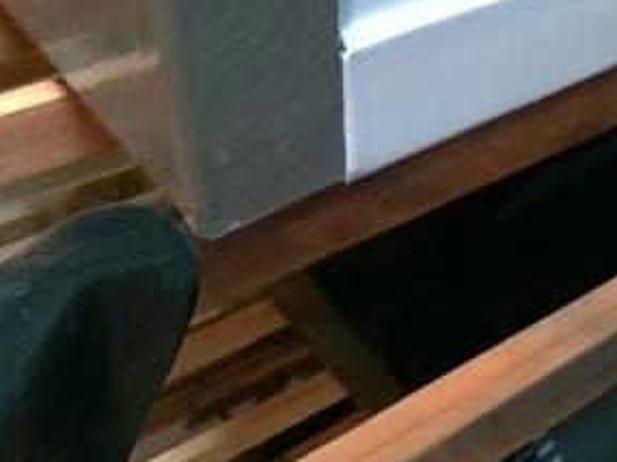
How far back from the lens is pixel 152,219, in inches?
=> About 3.9 in.
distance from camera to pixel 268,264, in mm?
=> It's roughly 135 mm from the lens.
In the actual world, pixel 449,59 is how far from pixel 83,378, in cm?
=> Roughly 7.0 cm in a straight line.
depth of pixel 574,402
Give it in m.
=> Pixel 574,402 sits about 0.110 m away.
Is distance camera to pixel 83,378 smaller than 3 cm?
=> No
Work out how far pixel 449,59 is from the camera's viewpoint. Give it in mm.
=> The camera is 121 mm from pixel 449,59.
